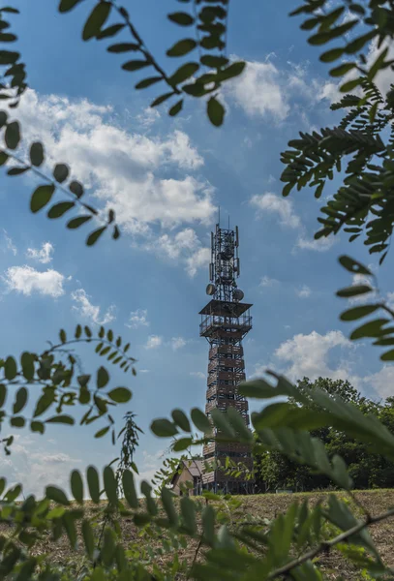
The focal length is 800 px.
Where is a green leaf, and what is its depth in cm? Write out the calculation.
Location: (358, 312)
Opposite edges: (341, 318), (379, 306)
Size in the image = sqrt((379 - 341)**2 + (318 - 306)**2) = 40 px
Real size ~ 3.8 cm
Distance = focal length * real size / size in the image = 800 * 3.8 / 40 = 76.0 cm
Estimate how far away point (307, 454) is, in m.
0.756
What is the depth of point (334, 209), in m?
0.793
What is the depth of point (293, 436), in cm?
75.6
